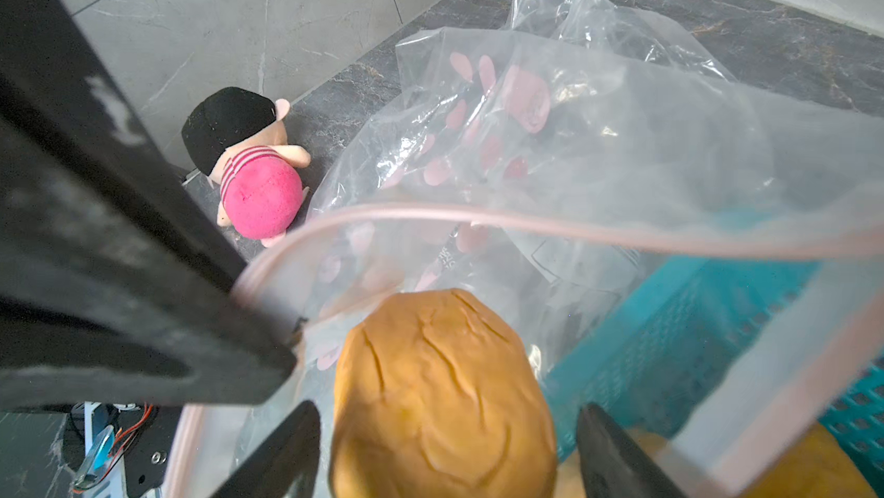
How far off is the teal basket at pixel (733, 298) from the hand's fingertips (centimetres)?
Looks like 21.2 cm.

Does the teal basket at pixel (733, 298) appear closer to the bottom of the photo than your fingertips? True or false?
False.

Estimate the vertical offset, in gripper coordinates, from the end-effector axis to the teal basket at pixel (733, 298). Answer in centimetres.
Move the gripper 5.1 cm down.

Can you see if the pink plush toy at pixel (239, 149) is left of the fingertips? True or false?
true

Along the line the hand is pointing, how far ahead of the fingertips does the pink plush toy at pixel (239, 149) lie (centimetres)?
31.8 cm along the approach axis.

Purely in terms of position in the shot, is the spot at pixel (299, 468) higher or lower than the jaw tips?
The spot at pixel (299, 468) is lower in the shot.

